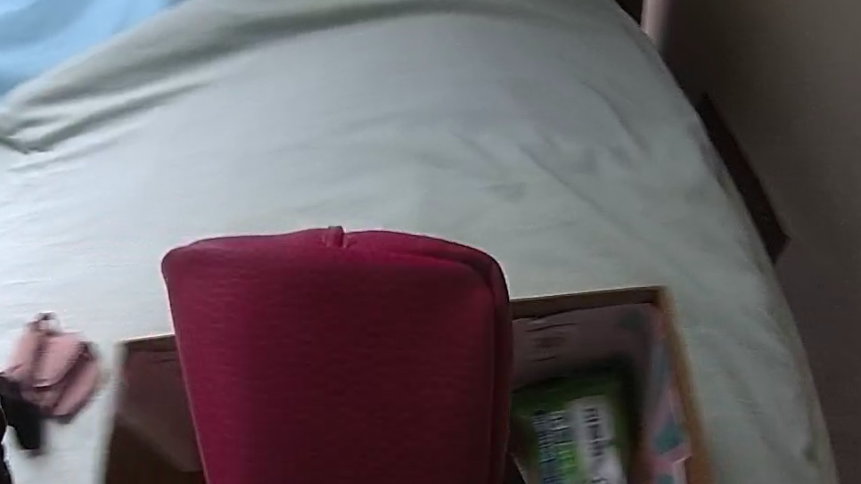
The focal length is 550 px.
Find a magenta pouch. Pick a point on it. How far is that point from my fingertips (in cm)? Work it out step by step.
Where the fingertips would meet: at (374, 476), depth ≈ 12.9 cm
Magenta pouch: at (344, 451), depth ≈ 8.3 cm
Ahead = object depth − fingertip depth = 8.3 − 12.9 = -4.6 cm
Right of the fingertips ≈ -0.5 cm
Down from the fingertips ≈ -1.7 cm
Distance = √(ahead² + right² + down²) = √((-4.6)² + (-0.5)² + (-1.7)²) = 4.9 cm
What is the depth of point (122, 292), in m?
0.414
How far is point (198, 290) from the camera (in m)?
0.082
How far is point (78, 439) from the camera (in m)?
0.372
